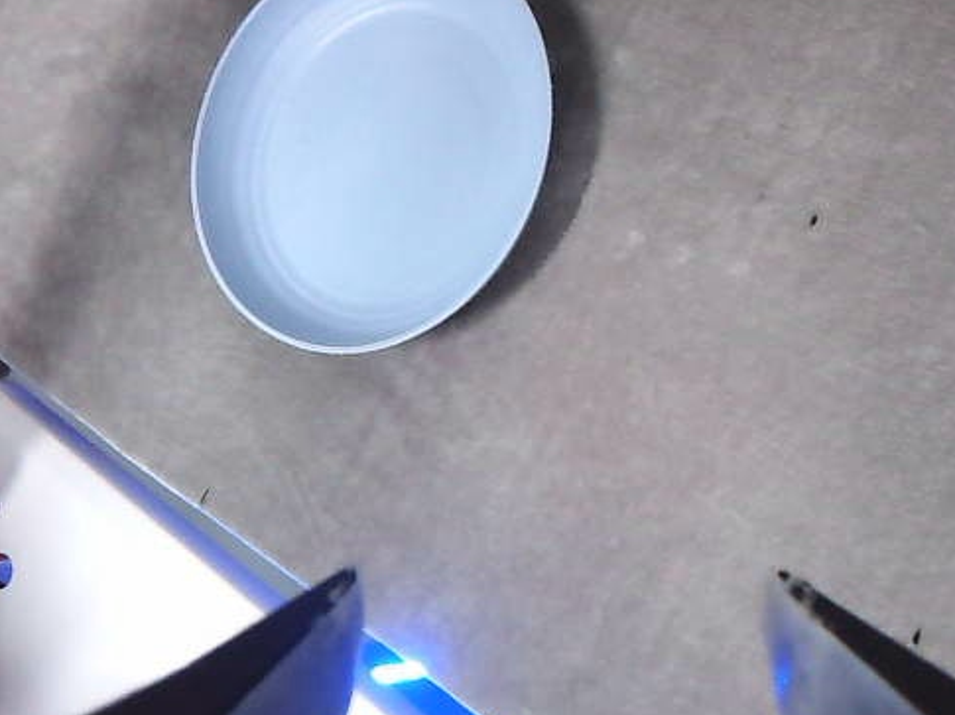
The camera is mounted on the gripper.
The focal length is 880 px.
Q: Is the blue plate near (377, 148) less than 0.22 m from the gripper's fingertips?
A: no
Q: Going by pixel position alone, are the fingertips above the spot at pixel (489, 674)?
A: yes
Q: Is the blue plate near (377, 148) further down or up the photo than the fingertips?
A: up
